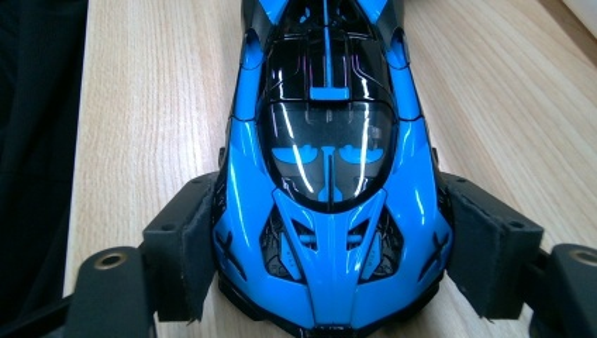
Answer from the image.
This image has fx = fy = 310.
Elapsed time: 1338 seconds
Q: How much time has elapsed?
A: 1338 seconds
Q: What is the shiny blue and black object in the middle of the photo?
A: a toy or model car
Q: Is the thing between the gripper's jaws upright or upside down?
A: upright
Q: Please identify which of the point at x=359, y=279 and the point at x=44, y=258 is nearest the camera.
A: the point at x=359, y=279
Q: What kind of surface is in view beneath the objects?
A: It is a light surface with a wood-grain look.
